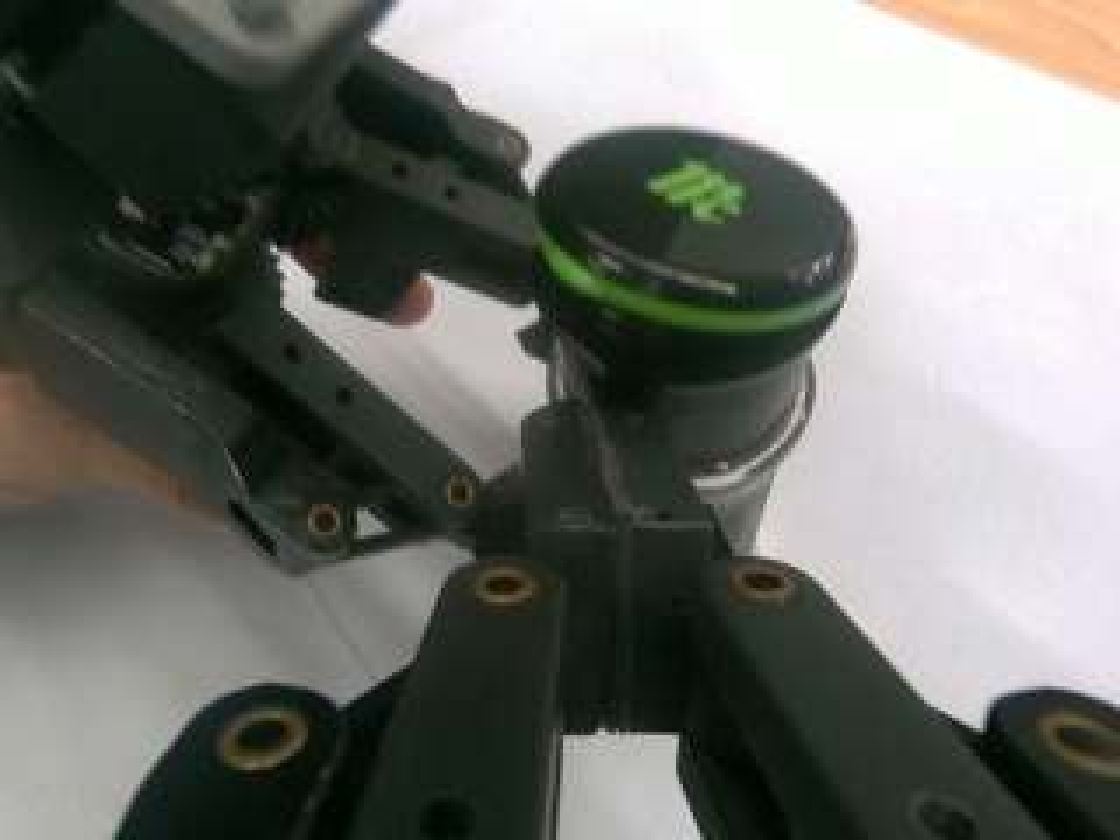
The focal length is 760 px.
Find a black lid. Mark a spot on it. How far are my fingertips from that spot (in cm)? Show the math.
Where the fingertips would meet: at (576, 463), depth ≈ 11.2 cm
Black lid: at (694, 232), depth ≈ 8.8 cm
Forward = object depth − fingertip depth = 8.8 − 11.2 = -2.4 cm
Right of the fingertips ≈ 1.2 cm
Down from the fingertips ≈ -2.8 cm
Total distance = √(forward² + right² + down²) = √((-2.4)² + 1.2² + (-2.8)²) = 3.9 cm
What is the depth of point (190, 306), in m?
0.10
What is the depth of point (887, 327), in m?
0.21
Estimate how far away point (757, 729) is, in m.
0.06
